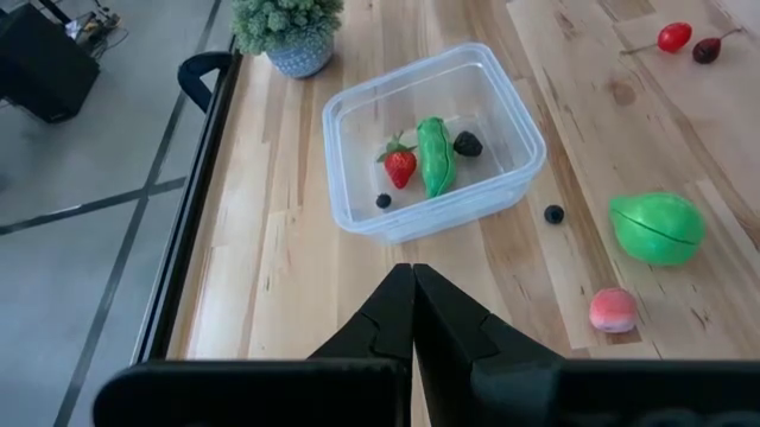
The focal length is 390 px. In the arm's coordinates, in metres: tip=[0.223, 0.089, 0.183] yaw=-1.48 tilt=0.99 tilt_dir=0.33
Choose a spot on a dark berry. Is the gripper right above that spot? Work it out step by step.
Dark berry: at (468, 144)
Where the gripper would land: (496, 396)
Offset right in the image ≈ 0.011 m, ignoring height (the point only appears left of the landing spot because of the viewpoint)
Offset up in the image ≈ 0.214 m
Image right, in the arm's axes = (cos(yaw), sin(yaw)) = (cos(-1.48), sin(-1.48)) = (0.091, -0.996)
Image up, in the arm's axes = (-sin(yaw), cos(yaw)) = (0.996, 0.091)
Move = offset right · image right + offset up · image up = 0.011 · (0.091, -0.996) + 0.214 · (0.996, 0.091) = (0.214, 0.009) m
Goal = tip + move = (0.223, 0.089) + (0.214, 0.009) = (0.437, 0.098) m
Distance to move = √(0.214² + 0.009²) = 0.214 m
Lined up (within 0.02 m)? 0.214 ≥ 0.02, so no
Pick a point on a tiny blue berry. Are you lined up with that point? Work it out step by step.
Tiny blue berry: at (385, 201)
Where the gripper would land: (496, 396)
Offset right in the image ≈ -0.074 m
Offset up in the image ≈ 0.174 m
Image right, in the arm's axes = (cos(yaw), sin(yaw)) = (cos(-1.48), sin(-1.48)) = (0.091, -0.996)
Image up, in the arm's axes = (-sin(yaw), cos(yaw)) = (0.996, 0.091)
Move = offset right · image right + offset up · image up = -0.074 · (0.091, -0.996) + 0.174 · (0.996, 0.091) = (0.167, 0.090) m
Goal = tip + move = (0.223, 0.089) + (0.167, 0.090) = (0.390, 0.179) m
Distance to move = √(0.167² + 0.090²) = 0.190 m
Lined up (within 0.02 m)? 0.190 ≥ 0.02, so no
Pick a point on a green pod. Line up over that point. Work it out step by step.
Green pod: at (434, 154)
Where the gripper would land: (496, 396)
Offset right in the image ≈ -0.020 m
Offset up in the image ≈ 0.200 m
Image right, in the arm's axes = (cos(yaw), sin(yaw)) = (cos(-1.48), sin(-1.48)) = (0.091, -0.996)
Image up, in the arm's axes = (-sin(yaw), cos(yaw)) = (0.996, 0.091)
Move = offset right · image right + offset up · image up = -0.020 · (0.091, -0.996) + 0.200 · (0.996, 0.091) = (0.197, 0.038) m
Goal = tip + move = (0.223, 0.089) + (0.197, 0.038) = (0.420, 0.127) m
Distance to move = √(0.197² + 0.038²) = 0.201 m
Lined up before moving (within 0.02 m)? 0.201 ≥ 0.02, so no
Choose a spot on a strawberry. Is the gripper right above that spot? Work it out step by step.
Strawberry: at (399, 166)
Where the gripper would land: (496, 396)
Offset right in the image ≈ -0.054 m
Offset up in the image ≈ 0.200 m
Image right, in the arm's axes = (cos(yaw), sin(yaw)) = (cos(-1.48), sin(-1.48)) = (0.091, -0.996)
Image up, in the arm's axes = (-sin(yaw), cos(yaw)) = (0.996, 0.091)
Move = offset right · image right + offset up · image up = -0.054 · (0.091, -0.996) + 0.200 · (0.996, 0.091) = (0.194, 0.072) m
Goal = tip + move = (0.223, 0.089) + (0.194, 0.072) = (0.417, 0.161) m
Distance to move = √(0.194² + 0.072²) = 0.207 m
Lined up (within 0.02 m)? 0.207 ≥ 0.02, so no
